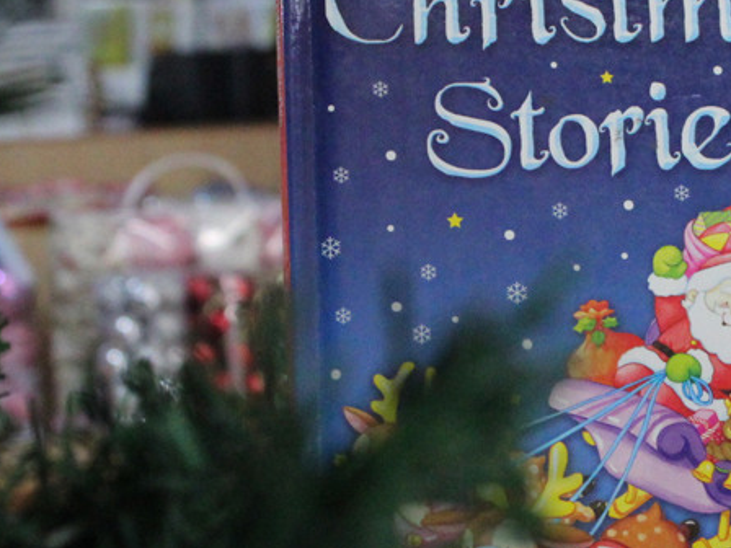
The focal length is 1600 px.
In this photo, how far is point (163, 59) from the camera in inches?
153

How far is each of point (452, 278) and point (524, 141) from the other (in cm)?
7

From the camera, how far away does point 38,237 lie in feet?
9.07

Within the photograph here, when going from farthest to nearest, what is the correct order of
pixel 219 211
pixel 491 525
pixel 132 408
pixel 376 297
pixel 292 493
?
1. pixel 219 211
2. pixel 376 297
3. pixel 132 408
4. pixel 491 525
5. pixel 292 493

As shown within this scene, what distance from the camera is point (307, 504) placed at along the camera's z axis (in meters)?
0.25

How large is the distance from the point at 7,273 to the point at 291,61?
1.50 meters

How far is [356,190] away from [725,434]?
7.6 inches

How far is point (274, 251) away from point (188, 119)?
4.24ft

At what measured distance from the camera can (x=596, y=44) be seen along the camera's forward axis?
2.34ft

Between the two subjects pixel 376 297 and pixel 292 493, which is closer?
pixel 292 493

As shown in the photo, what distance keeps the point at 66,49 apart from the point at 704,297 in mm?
441

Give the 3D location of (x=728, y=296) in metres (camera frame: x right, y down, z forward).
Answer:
(0.16, 0.01, 0.69)

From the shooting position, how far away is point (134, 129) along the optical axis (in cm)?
388

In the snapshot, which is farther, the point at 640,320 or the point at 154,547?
the point at 640,320

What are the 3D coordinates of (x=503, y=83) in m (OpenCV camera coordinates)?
(0.06, -0.08, 0.71)

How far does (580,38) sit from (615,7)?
0.07 feet

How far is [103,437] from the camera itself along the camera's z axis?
36cm

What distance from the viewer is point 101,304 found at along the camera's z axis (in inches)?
91.0

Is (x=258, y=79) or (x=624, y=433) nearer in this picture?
(x=624, y=433)

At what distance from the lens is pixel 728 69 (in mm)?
712

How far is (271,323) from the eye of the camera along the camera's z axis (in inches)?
11.9

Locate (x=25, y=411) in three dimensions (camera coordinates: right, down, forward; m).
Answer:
(-0.07, 0.03, 0.36)

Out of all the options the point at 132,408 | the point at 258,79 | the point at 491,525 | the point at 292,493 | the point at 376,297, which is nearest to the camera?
the point at 292,493
